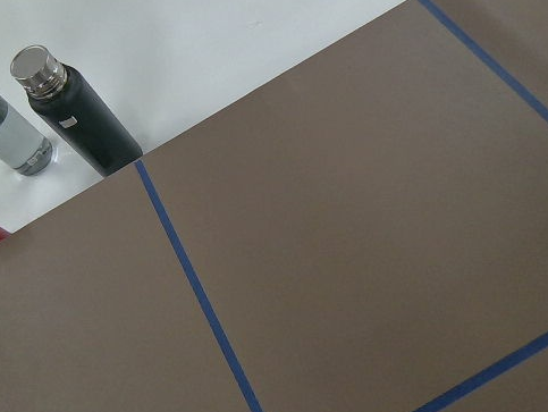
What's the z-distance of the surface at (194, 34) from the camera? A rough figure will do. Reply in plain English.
The camera is 86 cm from the surface at (194, 34).
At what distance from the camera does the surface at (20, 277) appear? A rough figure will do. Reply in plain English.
Roughly 61 cm.
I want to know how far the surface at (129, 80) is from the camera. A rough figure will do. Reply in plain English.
85 cm from the camera.
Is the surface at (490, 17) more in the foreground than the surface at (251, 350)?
no
